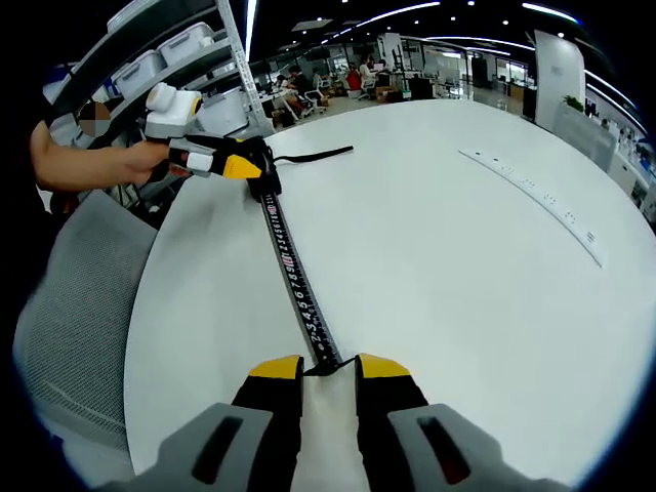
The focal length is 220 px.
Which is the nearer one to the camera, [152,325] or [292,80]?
[152,325]

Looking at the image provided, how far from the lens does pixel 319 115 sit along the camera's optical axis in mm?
3582

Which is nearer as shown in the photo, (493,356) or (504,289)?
(493,356)

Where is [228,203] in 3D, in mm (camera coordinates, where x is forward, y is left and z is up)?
(321, 170, 83)

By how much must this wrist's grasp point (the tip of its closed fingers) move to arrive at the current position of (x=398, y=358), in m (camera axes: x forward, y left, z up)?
(0.000, -0.039, -0.007)

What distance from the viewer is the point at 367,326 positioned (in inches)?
5.74

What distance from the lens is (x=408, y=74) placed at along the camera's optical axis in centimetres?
335.9

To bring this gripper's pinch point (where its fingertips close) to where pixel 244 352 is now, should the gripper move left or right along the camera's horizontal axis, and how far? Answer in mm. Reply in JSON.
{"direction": "left", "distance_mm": 73}

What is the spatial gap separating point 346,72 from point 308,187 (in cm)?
572.9

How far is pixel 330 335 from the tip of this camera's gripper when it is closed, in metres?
0.019

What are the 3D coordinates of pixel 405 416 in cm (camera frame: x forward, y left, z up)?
(5.3, -2.4, -5.3)

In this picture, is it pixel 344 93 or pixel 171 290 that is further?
pixel 344 93

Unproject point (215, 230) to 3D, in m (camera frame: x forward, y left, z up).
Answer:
(0.275, 0.165, 0.034)

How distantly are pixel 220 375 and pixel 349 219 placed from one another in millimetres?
192

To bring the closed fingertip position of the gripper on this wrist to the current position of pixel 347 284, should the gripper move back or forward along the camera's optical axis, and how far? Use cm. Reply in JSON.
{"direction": "forward", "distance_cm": 4.7}

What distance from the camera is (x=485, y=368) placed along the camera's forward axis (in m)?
0.102

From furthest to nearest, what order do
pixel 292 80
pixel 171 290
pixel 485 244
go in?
1. pixel 292 80
2. pixel 171 290
3. pixel 485 244

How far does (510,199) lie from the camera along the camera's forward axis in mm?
196

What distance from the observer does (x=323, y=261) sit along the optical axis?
7.65 inches

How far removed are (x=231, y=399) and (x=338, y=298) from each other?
11.8cm

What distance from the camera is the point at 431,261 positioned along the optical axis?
169 mm

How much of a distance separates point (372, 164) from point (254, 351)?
0.929ft

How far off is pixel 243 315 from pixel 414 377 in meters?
0.144

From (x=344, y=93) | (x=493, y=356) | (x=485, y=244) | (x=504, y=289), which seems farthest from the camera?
(x=344, y=93)

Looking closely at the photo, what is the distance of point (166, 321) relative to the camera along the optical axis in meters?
0.184

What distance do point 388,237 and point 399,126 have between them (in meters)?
0.353

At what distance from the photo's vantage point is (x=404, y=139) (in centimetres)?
34.9
